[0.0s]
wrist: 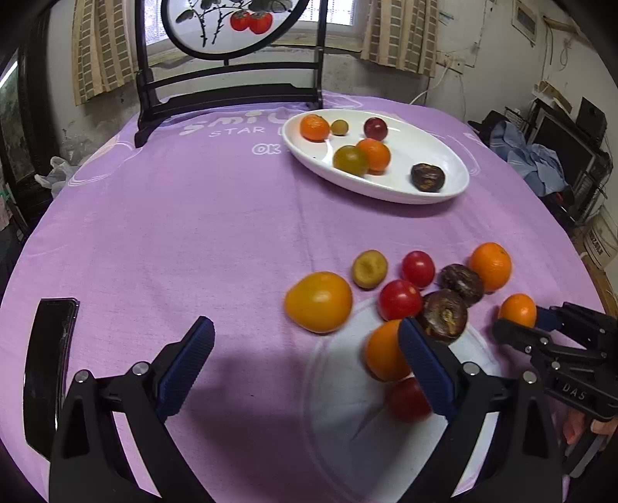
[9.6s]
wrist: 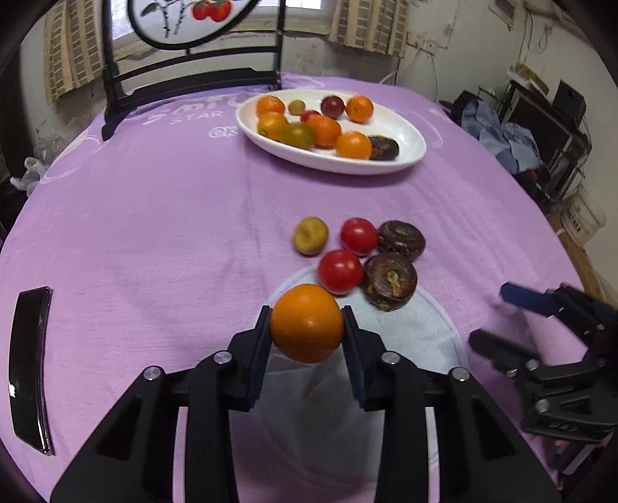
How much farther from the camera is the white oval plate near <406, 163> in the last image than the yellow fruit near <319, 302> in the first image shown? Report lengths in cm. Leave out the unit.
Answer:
9
